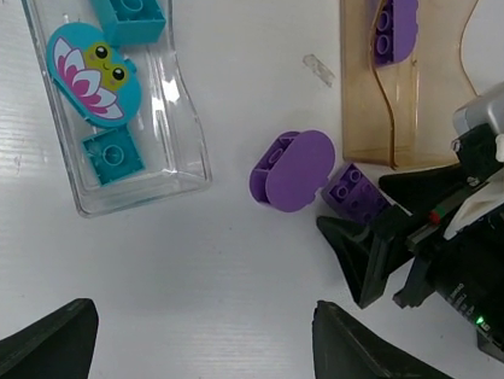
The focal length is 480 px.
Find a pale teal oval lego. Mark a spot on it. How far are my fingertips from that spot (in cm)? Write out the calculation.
Where the fingertips would meet: at (194, 312), depth ≈ 14.9 cm
Pale teal oval lego: at (107, 104), depth ≈ 28.2 cm
Ahead = object depth − fingertip depth = 28.2 − 14.9 = 13.3 cm
Right of the fingertips ≈ -5.7 cm
Down from the fingertips ≈ -10.9 cm
Distance = √(ahead² + right² + down²) = √(13.3² + (-5.7)² + (-10.9)²) = 18.1 cm
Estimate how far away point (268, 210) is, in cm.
36.8
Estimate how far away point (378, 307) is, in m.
0.422
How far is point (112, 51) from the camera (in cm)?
27.7
